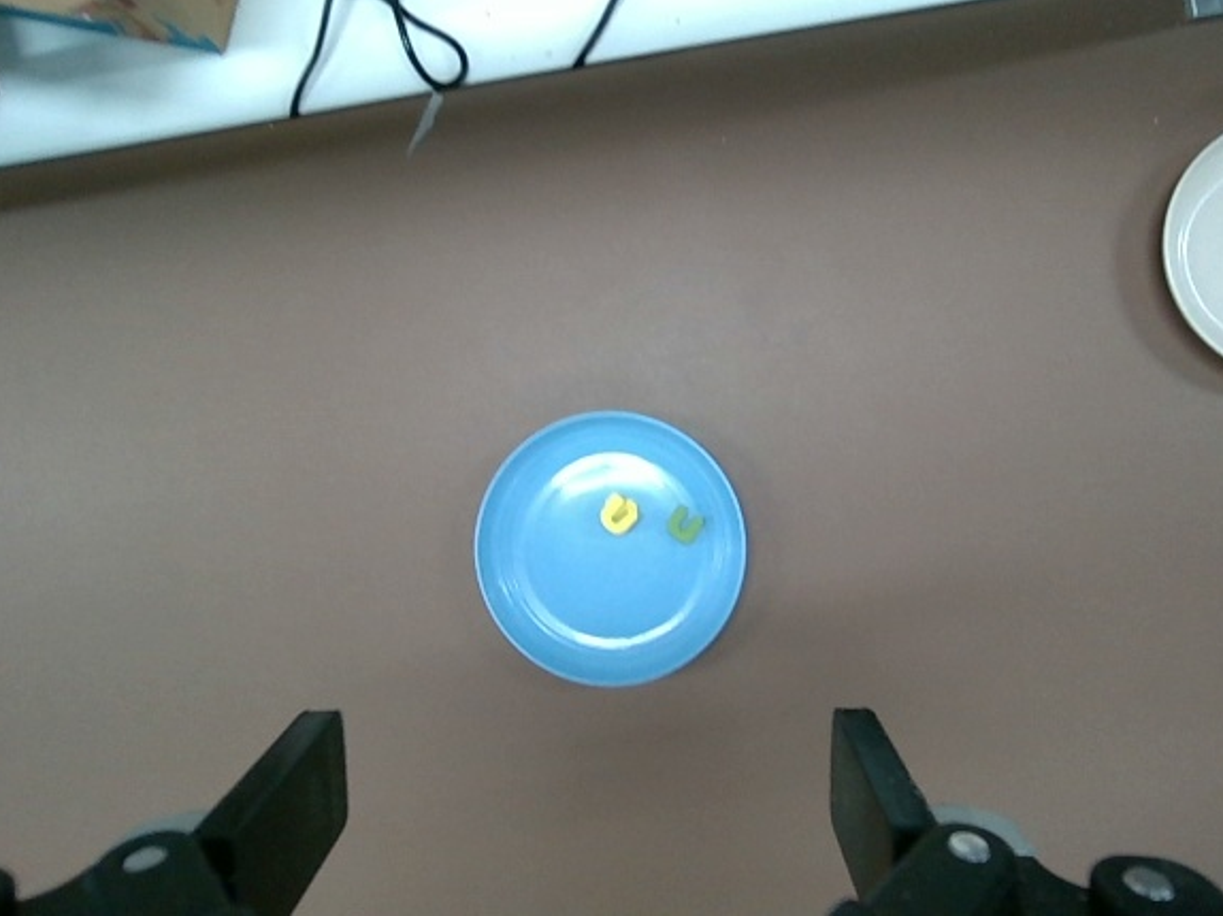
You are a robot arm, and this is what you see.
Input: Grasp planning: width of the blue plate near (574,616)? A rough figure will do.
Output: About 20 cm.
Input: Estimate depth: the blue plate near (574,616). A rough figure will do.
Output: Roughly 61 cm from the viewpoint.
